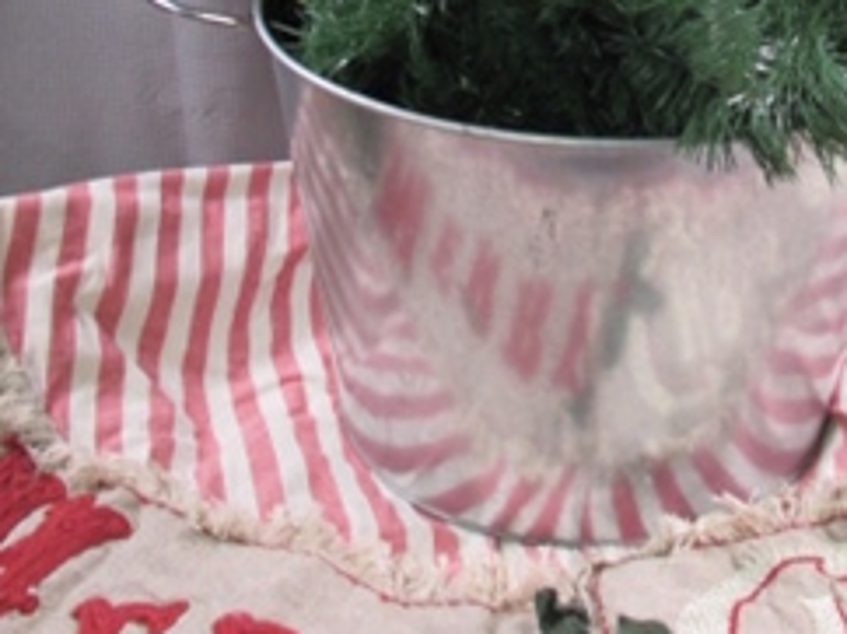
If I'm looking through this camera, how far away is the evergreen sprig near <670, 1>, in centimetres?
Approx. 92.7 centimetres
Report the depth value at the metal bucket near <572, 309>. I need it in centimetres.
Approx. 103.2 centimetres
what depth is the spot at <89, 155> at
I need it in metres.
Approx. 1.408 metres
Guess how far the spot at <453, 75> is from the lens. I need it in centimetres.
Approx. 100.0 centimetres
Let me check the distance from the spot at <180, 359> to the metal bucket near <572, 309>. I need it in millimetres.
Approx. 290 millimetres
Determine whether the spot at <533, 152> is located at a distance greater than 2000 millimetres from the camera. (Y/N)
N
